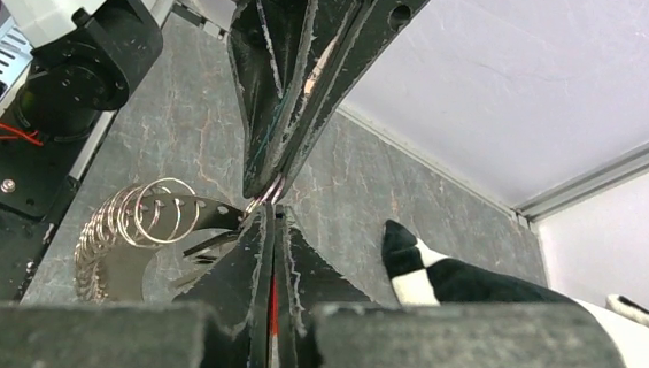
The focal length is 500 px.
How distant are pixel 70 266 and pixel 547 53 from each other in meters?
0.64

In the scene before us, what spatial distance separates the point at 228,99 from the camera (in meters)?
0.58

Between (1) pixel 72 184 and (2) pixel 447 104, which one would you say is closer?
(1) pixel 72 184

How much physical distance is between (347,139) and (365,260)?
0.18m

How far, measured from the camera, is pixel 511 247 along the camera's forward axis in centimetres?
82.1

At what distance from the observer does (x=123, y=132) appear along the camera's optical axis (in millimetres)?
473

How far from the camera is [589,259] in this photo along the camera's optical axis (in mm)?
836

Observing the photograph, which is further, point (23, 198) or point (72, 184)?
point (72, 184)

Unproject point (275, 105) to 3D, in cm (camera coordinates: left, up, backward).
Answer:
(1.8, 2.8, -17.8)

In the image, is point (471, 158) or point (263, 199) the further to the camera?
point (471, 158)

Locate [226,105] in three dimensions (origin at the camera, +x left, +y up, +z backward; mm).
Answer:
(116, 93, -577)

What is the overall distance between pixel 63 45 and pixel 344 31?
0.805 feet

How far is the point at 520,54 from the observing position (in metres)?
0.70

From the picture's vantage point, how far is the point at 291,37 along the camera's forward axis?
18.6cm

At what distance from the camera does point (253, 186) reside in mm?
173

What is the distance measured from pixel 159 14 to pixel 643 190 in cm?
76.1

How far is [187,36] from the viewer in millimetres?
591

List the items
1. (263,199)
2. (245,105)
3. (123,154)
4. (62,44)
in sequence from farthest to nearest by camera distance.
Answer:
(123,154) → (62,44) → (245,105) → (263,199)

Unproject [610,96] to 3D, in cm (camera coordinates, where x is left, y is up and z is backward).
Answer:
(-40.8, 12.7, -74.2)

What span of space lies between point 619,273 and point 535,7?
423mm

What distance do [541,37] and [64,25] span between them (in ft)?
1.95

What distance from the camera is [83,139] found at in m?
0.43

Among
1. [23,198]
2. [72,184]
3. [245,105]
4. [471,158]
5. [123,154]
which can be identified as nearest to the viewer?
[245,105]
